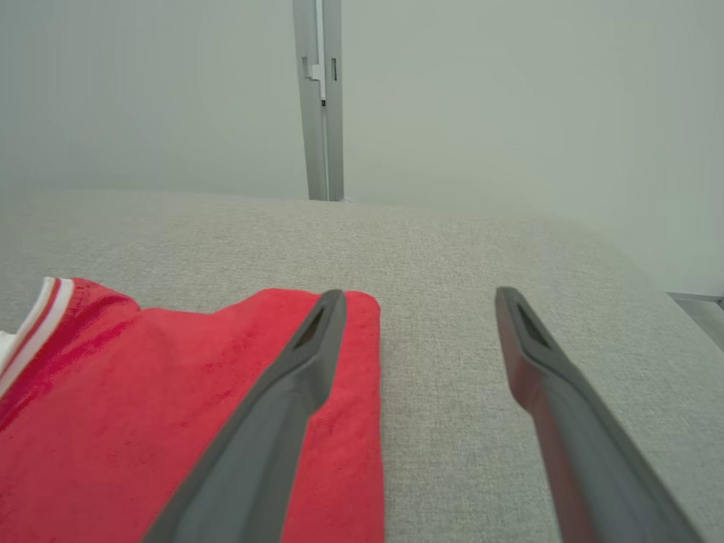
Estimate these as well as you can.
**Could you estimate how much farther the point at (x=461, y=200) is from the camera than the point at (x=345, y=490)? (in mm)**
589 millimeters

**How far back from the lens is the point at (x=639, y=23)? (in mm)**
552 millimeters

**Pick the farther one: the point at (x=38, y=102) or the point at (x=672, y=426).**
The point at (x=38, y=102)

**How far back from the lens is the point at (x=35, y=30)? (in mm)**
678 millimeters

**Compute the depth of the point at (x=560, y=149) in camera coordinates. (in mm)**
684 millimeters

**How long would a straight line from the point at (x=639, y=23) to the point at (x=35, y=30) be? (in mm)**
1044 millimeters

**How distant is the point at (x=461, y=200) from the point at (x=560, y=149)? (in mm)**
217 millimeters

